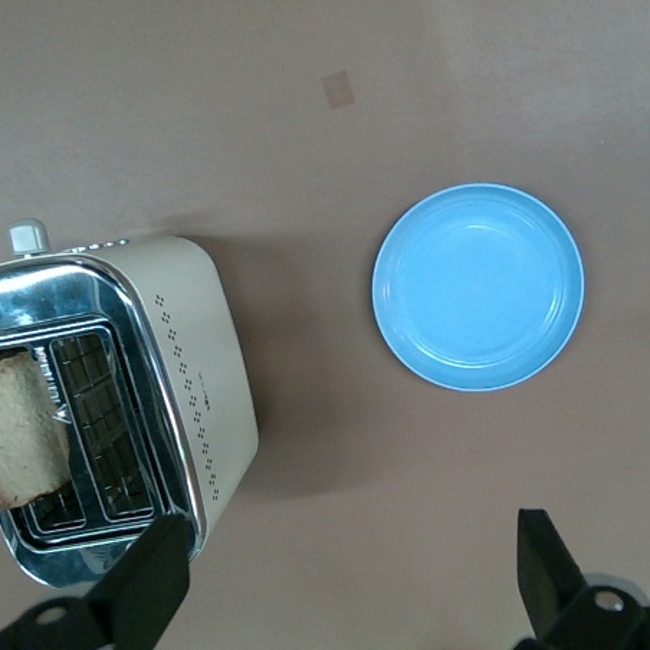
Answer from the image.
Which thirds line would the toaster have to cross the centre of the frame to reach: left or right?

Right

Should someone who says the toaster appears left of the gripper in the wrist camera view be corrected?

No

